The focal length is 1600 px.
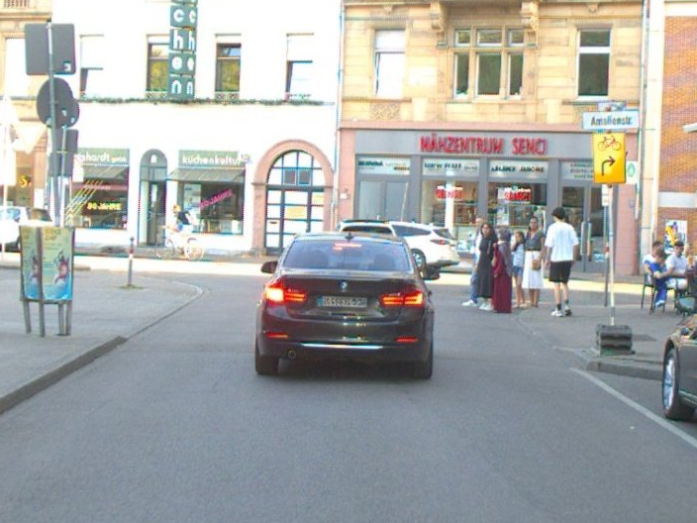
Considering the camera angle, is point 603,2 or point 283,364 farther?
point 603,2

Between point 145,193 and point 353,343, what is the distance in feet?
146

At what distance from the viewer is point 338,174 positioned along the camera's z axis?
55449mm

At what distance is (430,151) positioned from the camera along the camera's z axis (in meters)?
54.2

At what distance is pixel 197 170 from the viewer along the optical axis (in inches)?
2269

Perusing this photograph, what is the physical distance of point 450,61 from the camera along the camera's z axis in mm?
53954

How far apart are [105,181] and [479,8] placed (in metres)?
15.5

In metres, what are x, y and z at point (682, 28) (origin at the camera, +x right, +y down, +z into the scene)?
(10.73, -7.14, 50.85)

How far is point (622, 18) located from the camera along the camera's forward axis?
169 feet

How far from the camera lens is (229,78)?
57.9 meters

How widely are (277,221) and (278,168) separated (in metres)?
1.77

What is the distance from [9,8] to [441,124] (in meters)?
18.0

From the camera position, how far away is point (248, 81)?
187ft

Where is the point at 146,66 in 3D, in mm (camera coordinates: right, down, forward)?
(-7387, -6802, 58657)

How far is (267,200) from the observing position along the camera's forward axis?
187 feet

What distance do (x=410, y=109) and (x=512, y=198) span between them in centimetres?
465

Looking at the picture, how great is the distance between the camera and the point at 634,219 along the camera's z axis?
169 ft

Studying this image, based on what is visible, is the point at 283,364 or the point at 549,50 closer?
the point at 283,364

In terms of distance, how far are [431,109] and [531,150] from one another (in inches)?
151

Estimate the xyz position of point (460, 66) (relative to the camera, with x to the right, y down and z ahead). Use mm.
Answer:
(4076, -6713, 57527)
